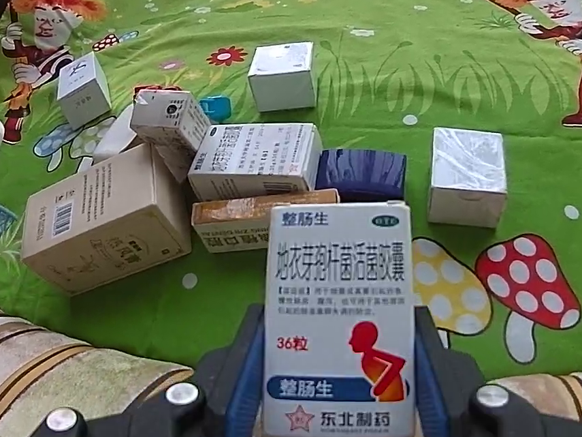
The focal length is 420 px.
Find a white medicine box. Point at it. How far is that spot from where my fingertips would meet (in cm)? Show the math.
Where the fingertips would meet: pixel (343, 321), depth ~ 12.9 cm
White medicine box: pixel (282, 81), depth ~ 28.2 cm
Forward = object depth - fingertip depth = 28.2 - 12.9 = 15.3 cm
Right of the fingertips ~ -4.1 cm
Down from the fingertips ~ -12.3 cm
Total distance = sqrt(forward**2 + right**2 + down**2) = sqrt(15.3**2 + (-4.1)**2 + (-12.3)**2) = 20.1 cm
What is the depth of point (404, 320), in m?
0.11
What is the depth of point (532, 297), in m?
0.20
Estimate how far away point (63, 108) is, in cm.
30.1
